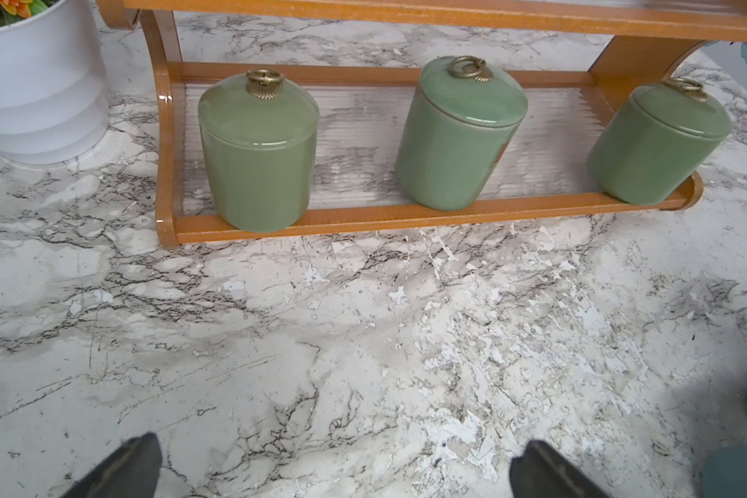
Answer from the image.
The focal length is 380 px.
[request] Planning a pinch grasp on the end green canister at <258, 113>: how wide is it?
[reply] About 6.8 centimetres.
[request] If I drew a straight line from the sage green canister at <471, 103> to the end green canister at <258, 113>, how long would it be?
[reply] About 14.0 centimetres.
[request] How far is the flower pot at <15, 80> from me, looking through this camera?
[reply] About 23.4 centimetres.
